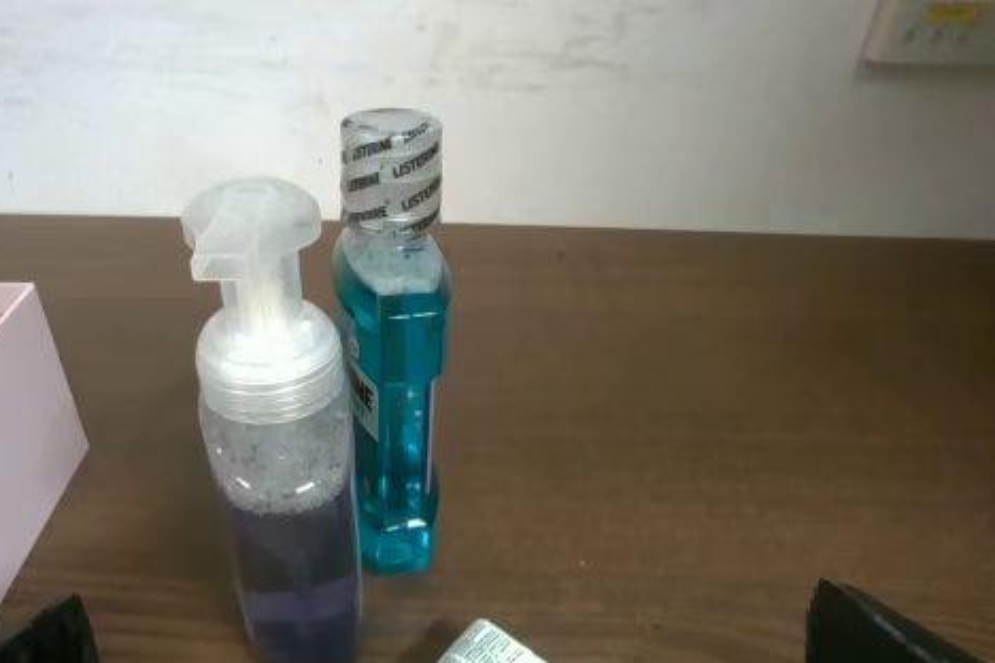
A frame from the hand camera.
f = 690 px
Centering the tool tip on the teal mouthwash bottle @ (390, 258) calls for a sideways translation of 1 cm left.
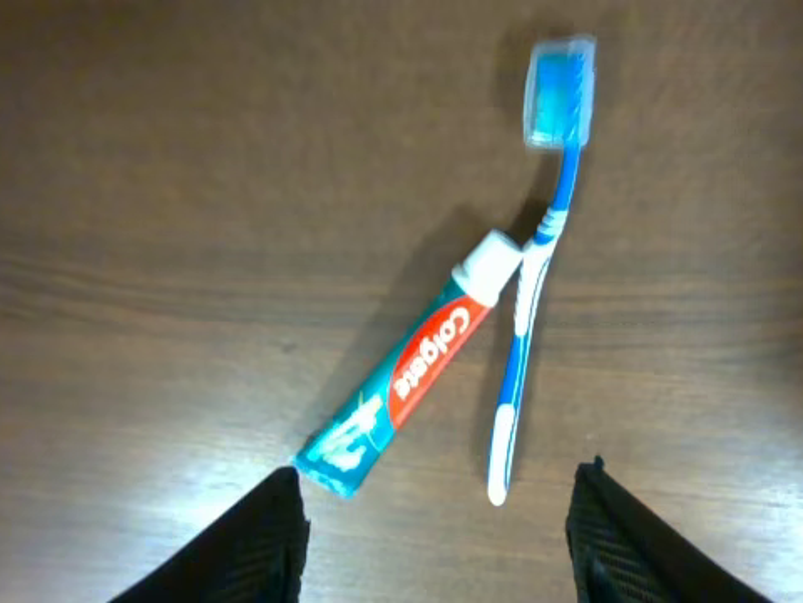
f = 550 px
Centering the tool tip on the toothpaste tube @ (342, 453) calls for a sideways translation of 4 cm left.
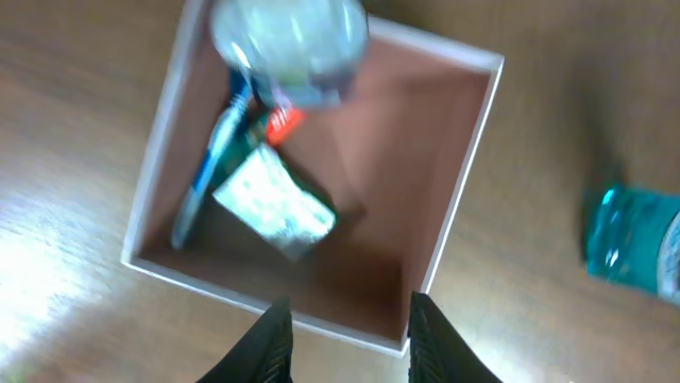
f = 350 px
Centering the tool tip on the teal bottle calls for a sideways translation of 22 cm right.
